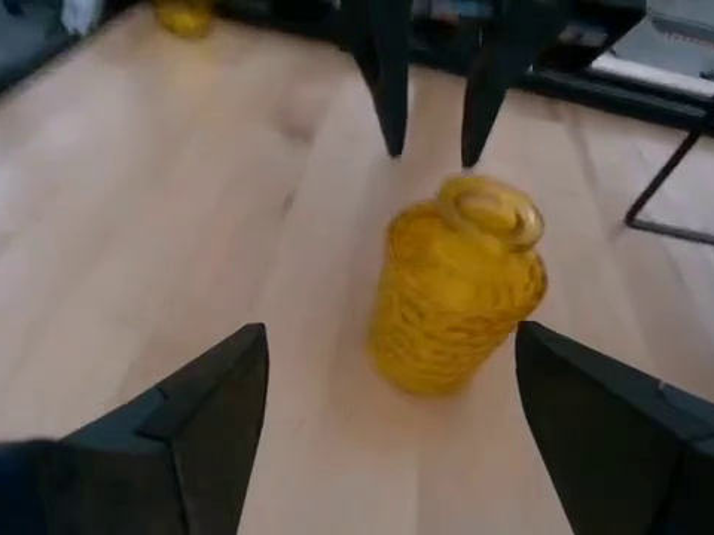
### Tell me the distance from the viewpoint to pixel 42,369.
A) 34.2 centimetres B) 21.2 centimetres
B

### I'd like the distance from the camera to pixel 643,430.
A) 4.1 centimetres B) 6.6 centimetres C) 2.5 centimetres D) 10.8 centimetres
B

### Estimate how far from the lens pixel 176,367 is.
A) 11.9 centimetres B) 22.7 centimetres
B

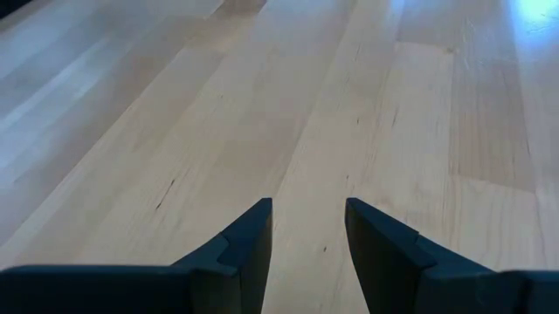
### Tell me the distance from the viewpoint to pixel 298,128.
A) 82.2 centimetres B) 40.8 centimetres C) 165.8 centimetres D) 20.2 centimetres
D

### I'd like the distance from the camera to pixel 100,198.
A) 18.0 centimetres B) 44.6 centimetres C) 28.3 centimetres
A

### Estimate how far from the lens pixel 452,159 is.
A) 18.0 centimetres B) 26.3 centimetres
A

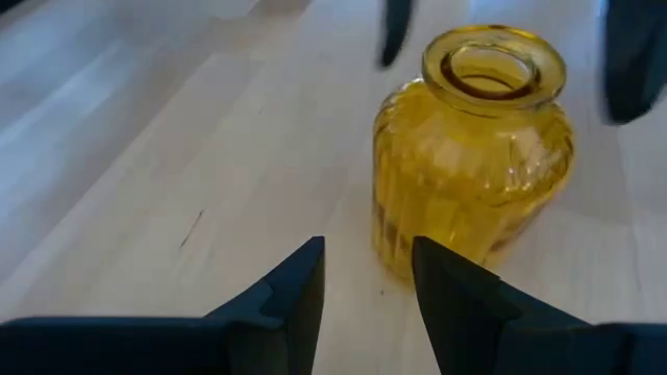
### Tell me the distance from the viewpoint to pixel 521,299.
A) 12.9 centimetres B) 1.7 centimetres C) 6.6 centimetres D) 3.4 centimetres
C

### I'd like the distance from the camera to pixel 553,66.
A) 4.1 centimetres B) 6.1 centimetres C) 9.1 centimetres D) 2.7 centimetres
C

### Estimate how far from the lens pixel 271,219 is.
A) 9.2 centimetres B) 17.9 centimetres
B

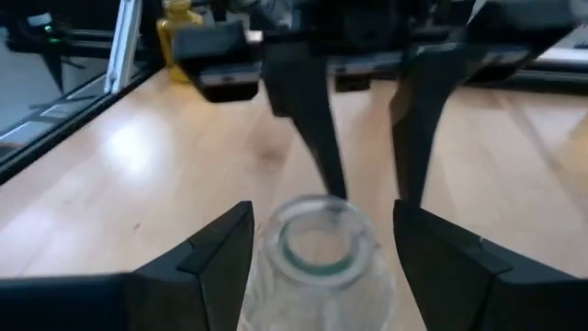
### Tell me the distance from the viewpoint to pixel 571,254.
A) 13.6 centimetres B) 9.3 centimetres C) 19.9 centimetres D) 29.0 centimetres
C

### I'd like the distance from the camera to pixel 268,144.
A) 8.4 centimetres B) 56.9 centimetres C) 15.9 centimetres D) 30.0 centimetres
D

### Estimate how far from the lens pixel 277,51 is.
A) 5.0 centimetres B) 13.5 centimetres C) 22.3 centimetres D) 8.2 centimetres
B

